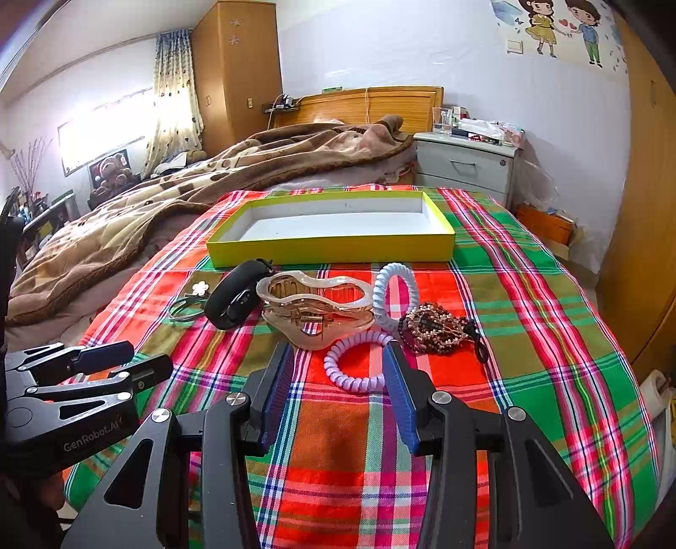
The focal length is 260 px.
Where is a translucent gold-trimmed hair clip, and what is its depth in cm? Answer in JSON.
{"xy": [313, 311], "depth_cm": 17.8}
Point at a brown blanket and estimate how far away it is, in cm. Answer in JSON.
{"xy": [132, 218], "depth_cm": 63.2}
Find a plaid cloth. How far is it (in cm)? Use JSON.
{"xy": [339, 479], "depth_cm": 10.8}
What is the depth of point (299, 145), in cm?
111.1
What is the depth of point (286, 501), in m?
0.098
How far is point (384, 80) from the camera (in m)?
1.255
